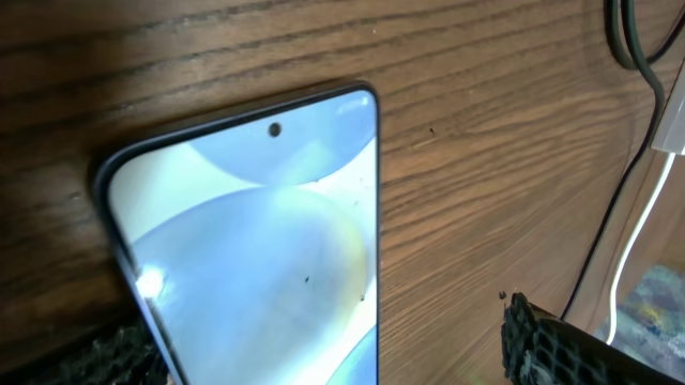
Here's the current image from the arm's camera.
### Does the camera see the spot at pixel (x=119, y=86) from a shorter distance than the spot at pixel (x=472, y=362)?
yes

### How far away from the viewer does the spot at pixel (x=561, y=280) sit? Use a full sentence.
The image puts the spot at pixel (x=561, y=280) at a depth of 32 cm.

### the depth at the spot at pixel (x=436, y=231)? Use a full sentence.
The range from the camera to the spot at pixel (x=436, y=231) is 16 cm.

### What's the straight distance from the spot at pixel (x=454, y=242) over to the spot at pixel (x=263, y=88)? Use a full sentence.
The vector from the spot at pixel (x=454, y=242) to the spot at pixel (x=263, y=88) has a length of 13 cm.

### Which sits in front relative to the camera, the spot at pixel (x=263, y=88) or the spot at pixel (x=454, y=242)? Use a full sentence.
Comparing the spot at pixel (x=263, y=88) with the spot at pixel (x=454, y=242), the nearer to the camera is the spot at pixel (x=263, y=88).

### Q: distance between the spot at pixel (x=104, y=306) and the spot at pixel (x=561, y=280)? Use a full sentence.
As the crow flies, the spot at pixel (x=104, y=306) to the spot at pixel (x=561, y=280) is 36 cm.

